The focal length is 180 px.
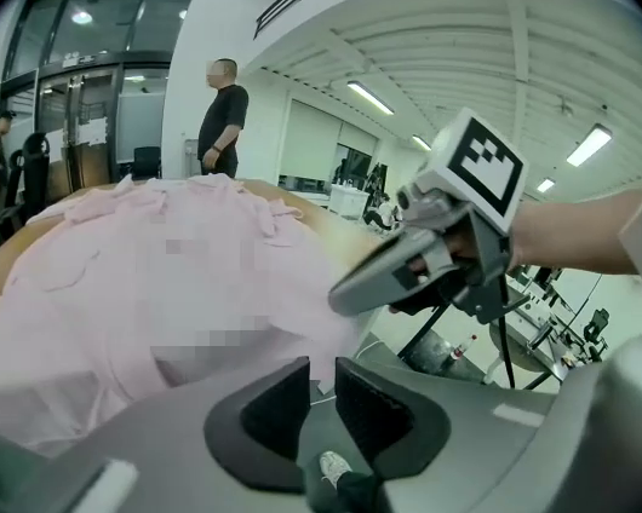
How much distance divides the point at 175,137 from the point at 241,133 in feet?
4.037

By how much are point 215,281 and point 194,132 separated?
3.846m

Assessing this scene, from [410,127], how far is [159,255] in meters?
5.702

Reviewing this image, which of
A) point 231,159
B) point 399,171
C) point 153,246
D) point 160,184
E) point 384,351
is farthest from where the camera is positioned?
point 399,171

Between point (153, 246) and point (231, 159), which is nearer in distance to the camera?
point (153, 246)

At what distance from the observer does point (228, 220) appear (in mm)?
337

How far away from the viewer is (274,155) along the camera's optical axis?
12.136ft

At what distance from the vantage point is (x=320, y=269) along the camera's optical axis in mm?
262

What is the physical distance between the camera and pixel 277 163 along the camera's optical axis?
150.76 inches

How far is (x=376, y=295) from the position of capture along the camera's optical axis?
0.134m

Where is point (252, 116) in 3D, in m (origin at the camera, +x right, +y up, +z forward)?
(-1.311, 2.756, 2.991)

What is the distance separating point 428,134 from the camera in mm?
3919

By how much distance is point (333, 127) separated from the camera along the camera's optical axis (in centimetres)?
432.8

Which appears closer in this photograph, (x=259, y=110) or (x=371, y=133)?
(x=259, y=110)

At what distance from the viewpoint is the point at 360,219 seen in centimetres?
495.7

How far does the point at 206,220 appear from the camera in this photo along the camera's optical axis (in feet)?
1.057

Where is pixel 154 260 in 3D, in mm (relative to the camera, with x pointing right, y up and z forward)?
(-226, -2, 197)

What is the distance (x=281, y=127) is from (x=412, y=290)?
14.602 ft

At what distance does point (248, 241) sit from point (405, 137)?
658.0cm

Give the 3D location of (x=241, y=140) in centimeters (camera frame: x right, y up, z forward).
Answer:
(-153.0, 228.8, 311.3)

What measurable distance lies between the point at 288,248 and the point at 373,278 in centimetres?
18.6

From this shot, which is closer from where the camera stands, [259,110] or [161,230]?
[161,230]

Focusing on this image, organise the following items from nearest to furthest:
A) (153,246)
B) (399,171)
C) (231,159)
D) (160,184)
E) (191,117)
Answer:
(153,246)
(160,184)
(231,159)
(191,117)
(399,171)
